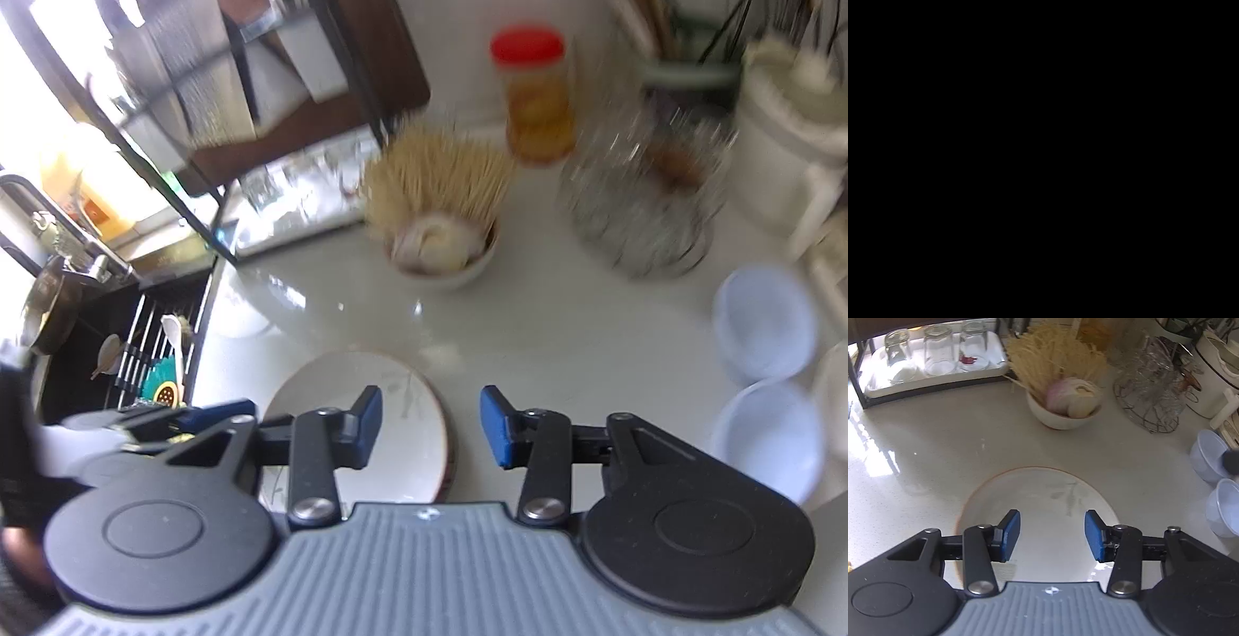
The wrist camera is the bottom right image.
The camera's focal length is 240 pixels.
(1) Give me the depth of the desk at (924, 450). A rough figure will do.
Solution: Around 32 centimetres.
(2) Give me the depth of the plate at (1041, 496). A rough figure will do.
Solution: Around 31 centimetres.
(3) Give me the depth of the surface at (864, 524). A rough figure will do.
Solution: Around 25 centimetres.
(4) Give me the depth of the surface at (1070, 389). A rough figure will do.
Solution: Around 30 centimetres.
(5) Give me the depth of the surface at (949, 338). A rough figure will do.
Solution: Around 35 centimetres.
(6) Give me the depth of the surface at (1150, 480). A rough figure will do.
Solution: Around 39 centimetres.
